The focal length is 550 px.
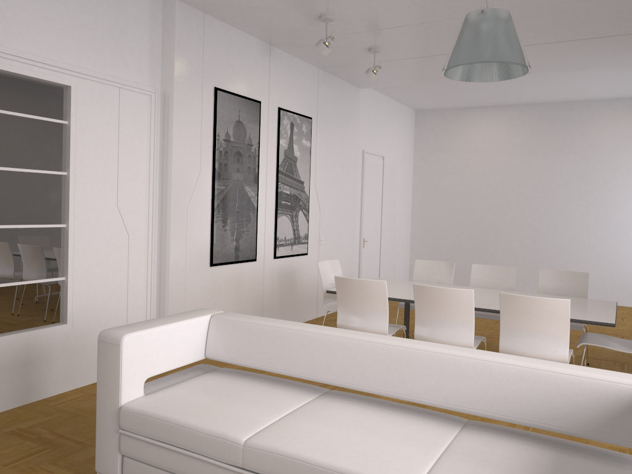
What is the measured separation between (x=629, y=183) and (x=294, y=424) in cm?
871

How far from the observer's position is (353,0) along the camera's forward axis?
15.7 feet

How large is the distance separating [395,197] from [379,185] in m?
0.83

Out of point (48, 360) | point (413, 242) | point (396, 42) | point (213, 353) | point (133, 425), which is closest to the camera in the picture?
point (133, 425)

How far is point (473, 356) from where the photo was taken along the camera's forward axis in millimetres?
2489

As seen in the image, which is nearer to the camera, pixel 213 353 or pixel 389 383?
pixel 389 383

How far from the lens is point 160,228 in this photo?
502cm

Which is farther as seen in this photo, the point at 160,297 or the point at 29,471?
the point at 160,297

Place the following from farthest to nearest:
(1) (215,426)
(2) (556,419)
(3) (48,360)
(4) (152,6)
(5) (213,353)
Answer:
(4) (152,6), (3) (48,360), (5) (213,353), (1) (215,426), (2) (556,419)

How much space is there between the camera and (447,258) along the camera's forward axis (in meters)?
10.7

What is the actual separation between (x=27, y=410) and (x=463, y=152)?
28.4ft

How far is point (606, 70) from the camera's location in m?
7.50

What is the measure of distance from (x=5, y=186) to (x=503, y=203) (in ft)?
27.8

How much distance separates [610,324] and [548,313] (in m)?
0.57

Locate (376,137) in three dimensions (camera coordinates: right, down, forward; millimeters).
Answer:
(1025, -1503, 9324)

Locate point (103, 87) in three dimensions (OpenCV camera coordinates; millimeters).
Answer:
(-1728, -1126, 4460)

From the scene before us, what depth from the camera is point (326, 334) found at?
2.85m

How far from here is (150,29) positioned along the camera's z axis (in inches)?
192

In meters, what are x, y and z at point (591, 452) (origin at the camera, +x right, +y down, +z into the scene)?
(1.15, 0.95, 2.29)

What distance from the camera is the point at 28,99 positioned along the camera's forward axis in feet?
13.0

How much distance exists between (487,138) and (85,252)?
8.00 meters

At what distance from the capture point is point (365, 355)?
8.93 ft

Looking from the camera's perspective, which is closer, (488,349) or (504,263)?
(488,349)
